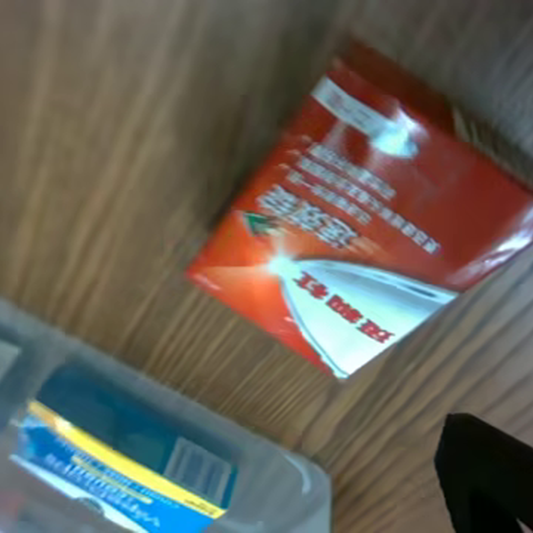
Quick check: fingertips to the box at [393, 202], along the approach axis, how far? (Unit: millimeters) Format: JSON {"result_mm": 54}
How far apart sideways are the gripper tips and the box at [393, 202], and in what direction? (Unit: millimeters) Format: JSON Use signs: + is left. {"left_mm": -51}
